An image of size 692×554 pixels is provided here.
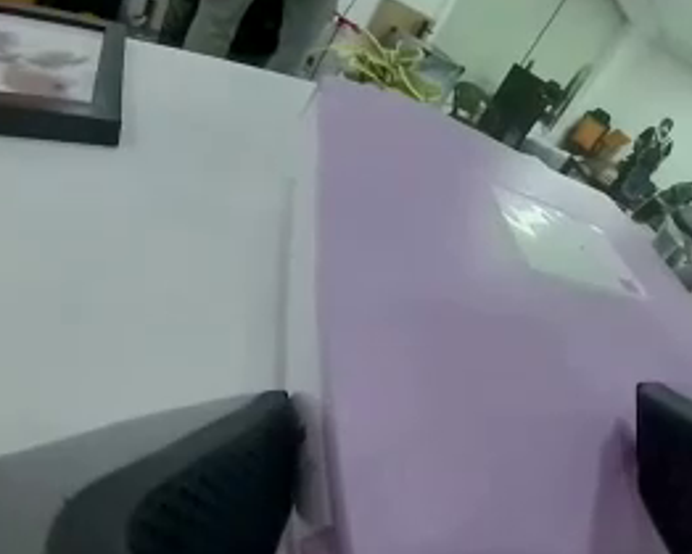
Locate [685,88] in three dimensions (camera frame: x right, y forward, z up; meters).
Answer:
(4.509, 3.667, 2.487)

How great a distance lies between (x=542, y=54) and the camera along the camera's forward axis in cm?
402.8

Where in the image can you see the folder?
(484, 394)

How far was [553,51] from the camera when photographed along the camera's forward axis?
4063 mm

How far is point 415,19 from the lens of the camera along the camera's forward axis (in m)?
2.894

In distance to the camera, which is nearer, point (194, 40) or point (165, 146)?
point (165, 146)

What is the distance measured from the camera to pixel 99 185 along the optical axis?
172 mm

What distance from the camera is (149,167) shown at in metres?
0.192

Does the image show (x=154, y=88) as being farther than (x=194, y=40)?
No

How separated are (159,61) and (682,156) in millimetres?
5994

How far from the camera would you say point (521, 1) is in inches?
128.55

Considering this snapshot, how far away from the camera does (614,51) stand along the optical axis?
4293 millimetres

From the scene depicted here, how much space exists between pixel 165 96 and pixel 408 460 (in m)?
0.261

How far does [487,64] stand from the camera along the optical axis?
3834mm

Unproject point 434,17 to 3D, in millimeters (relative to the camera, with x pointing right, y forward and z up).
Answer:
(674, 2992, 2296)

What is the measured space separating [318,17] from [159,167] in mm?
1281

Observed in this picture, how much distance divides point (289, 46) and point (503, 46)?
11.631ft
